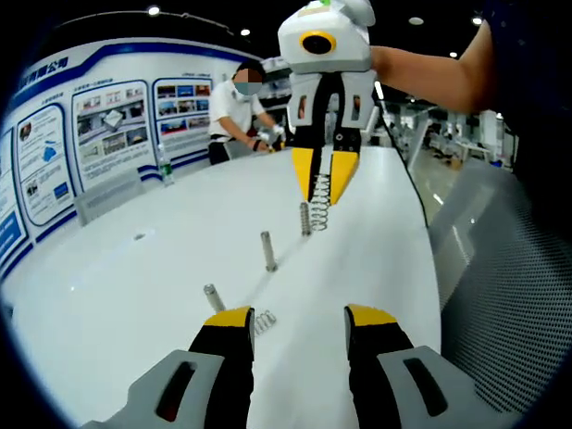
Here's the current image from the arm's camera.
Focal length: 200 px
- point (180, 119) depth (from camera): 193 centimeters
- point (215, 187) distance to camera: 70 centimeters
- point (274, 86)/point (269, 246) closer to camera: Point (269, 246)
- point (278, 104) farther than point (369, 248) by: 192 centimeters
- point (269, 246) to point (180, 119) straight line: 242 centimeters
